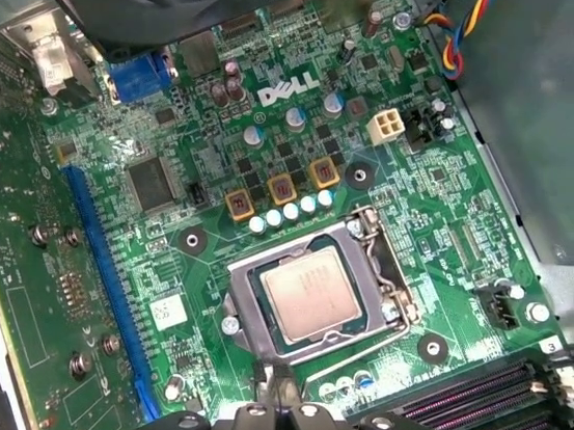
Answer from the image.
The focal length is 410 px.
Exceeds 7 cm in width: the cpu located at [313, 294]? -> no
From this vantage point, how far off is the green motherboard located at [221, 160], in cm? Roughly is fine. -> roughly 18 cm
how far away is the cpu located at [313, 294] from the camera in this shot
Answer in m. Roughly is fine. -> roughly 0.16 m
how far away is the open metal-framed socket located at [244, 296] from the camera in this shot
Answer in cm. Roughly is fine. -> roughly 16 cm
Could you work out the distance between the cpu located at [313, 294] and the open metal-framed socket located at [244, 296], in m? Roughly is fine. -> roughly 0.03 m
